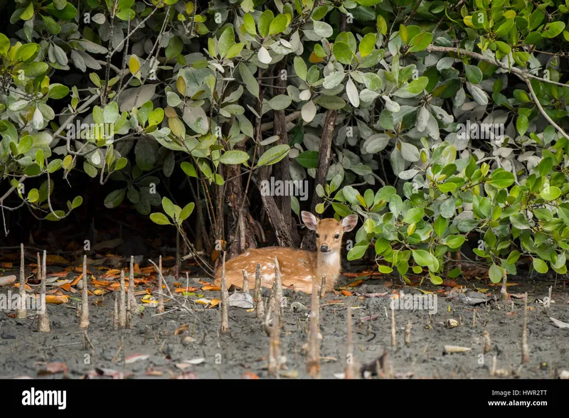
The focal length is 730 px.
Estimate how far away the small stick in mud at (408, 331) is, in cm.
447.3
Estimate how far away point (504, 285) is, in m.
5.781
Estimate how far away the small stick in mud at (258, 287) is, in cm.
518.0
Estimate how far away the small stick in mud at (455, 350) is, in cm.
432.8
